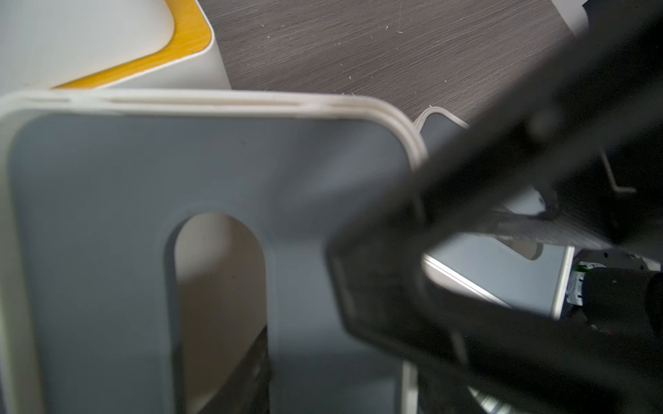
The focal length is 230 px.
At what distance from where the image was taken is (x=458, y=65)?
0.301 m

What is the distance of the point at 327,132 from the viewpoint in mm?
71

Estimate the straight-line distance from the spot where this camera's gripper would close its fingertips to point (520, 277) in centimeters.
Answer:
18.4

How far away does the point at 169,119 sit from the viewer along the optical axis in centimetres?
7.0

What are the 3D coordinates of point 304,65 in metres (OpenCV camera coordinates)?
(-0.037, -0.138, 0.256)

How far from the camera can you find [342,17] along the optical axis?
27.8 centimetres

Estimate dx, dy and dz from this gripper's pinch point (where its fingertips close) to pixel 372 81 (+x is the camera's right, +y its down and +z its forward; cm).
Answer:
(4.1, -17.9, 17.5)

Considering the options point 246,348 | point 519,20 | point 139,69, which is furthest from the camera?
point 519,20

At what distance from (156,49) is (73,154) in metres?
0.091

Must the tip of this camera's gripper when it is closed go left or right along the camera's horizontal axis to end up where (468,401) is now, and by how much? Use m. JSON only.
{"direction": "right", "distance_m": 0.032}

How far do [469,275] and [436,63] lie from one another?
0.806 feet

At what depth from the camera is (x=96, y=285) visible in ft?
0.221

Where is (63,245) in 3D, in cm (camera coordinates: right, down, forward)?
(-7.7, 1.2, 6.5)

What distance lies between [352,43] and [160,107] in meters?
0.262

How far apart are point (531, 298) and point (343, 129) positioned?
0.226 m

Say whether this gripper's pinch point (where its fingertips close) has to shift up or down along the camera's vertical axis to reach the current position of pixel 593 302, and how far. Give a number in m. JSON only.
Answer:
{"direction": "down", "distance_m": 0.052}

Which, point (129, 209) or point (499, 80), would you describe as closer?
point (129, 209)

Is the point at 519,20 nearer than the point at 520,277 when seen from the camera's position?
No

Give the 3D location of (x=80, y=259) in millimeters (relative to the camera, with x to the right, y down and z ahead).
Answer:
(-73, 16, 66)

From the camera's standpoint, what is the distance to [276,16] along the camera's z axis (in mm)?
260

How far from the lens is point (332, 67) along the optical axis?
0.262m

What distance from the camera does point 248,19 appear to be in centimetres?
25.2

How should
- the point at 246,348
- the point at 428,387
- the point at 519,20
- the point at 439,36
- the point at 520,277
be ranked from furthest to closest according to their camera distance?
the point at 519,20 → the point at 439,36 → the point at 520,277 → the point at 246,348 → the point at 428,387

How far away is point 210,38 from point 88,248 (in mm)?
126

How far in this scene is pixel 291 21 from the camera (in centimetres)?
26.3

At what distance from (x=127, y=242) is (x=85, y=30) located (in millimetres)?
108

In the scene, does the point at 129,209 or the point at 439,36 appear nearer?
the point at 129,209
